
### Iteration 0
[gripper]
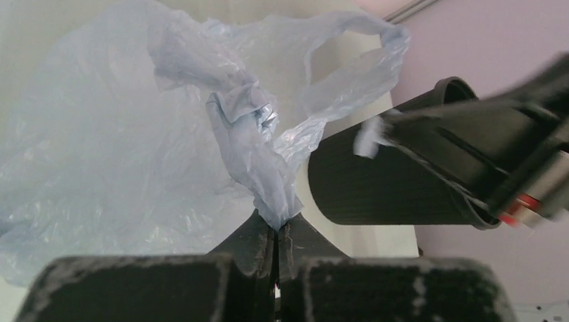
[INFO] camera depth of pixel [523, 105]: 7.0in

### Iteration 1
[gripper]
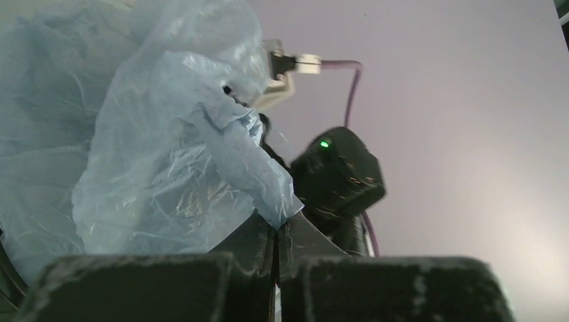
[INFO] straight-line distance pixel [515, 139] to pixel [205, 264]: 33.9in
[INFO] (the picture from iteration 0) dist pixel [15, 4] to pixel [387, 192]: 21.0in
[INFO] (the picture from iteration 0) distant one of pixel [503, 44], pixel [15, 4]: pixel [503, 44]
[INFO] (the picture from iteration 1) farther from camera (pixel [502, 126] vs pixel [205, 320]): pixel [502, 126]
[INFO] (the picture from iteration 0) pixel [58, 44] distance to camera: 15.0in
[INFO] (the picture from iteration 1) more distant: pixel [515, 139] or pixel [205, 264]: pixel [515, 139]
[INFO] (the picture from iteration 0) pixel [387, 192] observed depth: 19.6in
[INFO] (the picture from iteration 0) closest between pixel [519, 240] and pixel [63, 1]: pixel [63, 1]
